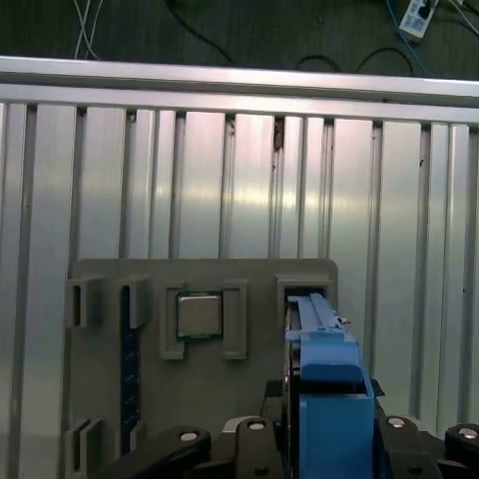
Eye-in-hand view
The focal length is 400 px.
1. How wide is the small square chip, so I know how far to open the claw, in centimeters?
3.2
2. I'm trying to figure out if the disk or the fixture is closer to the camera. Which?
disk
3. Length of the straight line joining the small square chip @ (199,314) and the disk @ (324,379), in centimeters?
20.3
